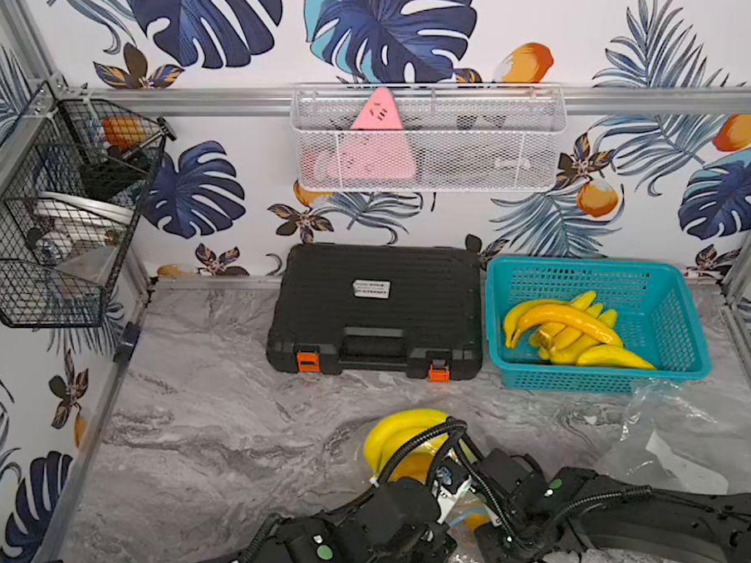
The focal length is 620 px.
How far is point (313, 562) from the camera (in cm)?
57.1
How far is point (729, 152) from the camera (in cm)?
105.2
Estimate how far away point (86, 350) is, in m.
1.087
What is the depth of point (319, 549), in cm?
58.5
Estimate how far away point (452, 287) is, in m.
1.131
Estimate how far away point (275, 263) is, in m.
1.271
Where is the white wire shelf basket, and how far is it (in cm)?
(492, 144), 96.0 cm
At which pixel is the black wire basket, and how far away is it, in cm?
(79, 178), 94.9 cm
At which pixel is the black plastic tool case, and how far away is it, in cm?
(336, 310), 110.2 cm
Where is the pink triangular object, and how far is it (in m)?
(374, 149), 0.885 m
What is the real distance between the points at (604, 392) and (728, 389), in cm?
22.3
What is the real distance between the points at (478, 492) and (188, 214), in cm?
78.0
